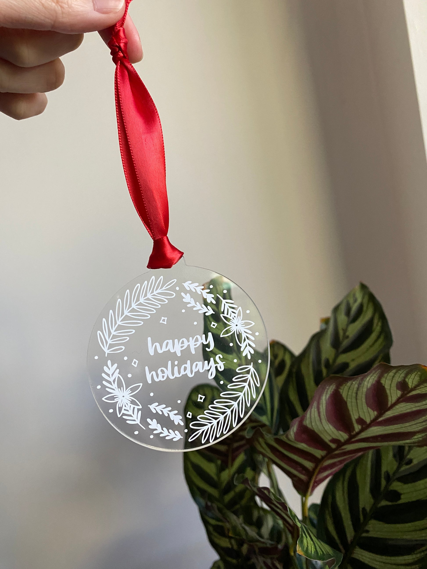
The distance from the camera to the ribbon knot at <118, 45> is 9.0 inches.
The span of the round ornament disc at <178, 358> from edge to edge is 3.0 inches.
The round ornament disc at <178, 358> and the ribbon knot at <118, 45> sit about 5.0 inches from each other.
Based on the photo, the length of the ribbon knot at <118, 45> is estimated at 0.6 inches.
